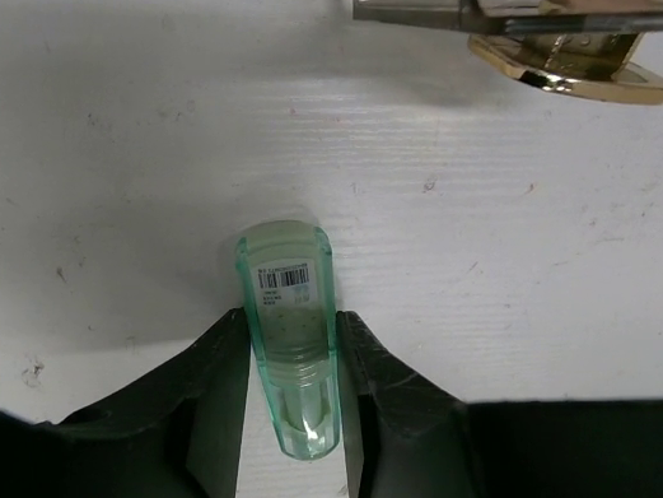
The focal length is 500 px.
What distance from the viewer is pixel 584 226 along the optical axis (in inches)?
6.33

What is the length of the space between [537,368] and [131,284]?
14.3 centimetres

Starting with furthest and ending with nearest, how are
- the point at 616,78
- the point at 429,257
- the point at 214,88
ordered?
1. the point at 429,257
2. the point at 214,88
3. the point at 616,78

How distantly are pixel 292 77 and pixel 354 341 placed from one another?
0.215ft

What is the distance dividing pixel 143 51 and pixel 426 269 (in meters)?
0.098

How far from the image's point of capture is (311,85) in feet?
0.410

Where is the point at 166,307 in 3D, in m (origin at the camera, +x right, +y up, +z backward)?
(-0.048, -0.017, -0.142)

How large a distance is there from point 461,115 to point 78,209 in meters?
0.104

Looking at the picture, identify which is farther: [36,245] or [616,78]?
[36,245]

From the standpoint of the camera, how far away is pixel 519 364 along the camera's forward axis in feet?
0.593

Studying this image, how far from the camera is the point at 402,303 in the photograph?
15.9 cm

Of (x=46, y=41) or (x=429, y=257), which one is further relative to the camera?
(x=429, y=257)

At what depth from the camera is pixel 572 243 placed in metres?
0.163

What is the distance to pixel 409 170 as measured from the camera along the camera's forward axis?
14.0 centimetres

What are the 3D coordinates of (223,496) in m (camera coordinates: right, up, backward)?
(-0.021, -0.049, -0.096)

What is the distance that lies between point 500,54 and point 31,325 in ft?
0.445

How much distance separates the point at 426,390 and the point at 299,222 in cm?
6.8

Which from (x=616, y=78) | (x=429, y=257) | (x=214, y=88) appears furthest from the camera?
(x=429, y=257)

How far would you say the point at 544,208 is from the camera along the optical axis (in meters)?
0.155

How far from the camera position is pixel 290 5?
11.6 centimetres

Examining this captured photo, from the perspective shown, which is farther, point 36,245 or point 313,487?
point 313,487

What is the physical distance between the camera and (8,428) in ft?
0.110

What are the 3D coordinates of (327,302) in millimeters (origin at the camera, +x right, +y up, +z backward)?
(-1, -15, -141)
